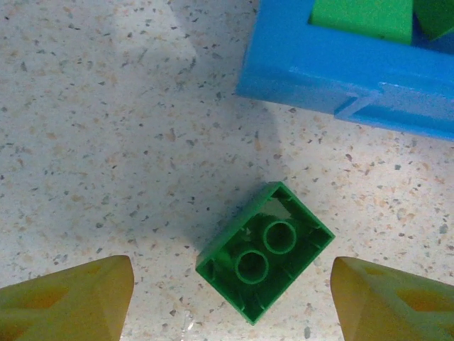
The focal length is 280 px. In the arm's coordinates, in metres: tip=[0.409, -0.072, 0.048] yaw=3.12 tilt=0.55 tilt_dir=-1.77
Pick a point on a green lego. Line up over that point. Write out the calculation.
Green lego: pixel (264, 252)
Where the gripper would land: (225, 257)
Offset right in the image: about 0.017 m
Offset up in the image: about 0.000 m
Image right, in the arm's axes = (cos(yaw), sin(yaw)) = (cos(3.12), sin(3.12)) = (-1.000, 0.022)
Image up, in the arm's axes = (-sin(yaw), cos(yaw)) = (-0.022, -1.000)
Move = offset right * image right + offset up * image up = 0.017 * (-1.000, 0.022) + 0.000 * (-0.022, -1.000) = (-0.017, 0.000) m
Goal = tip + move = (0.409, -0.072) + (-0.017, 0.000) = (0.392, -0.072) m
Distance to move = sqrt((-0.017)^2 + 0.000^2) = 0.017 m
Already lined up (within 0.02 m)? 0.017 < 0.02, so yes
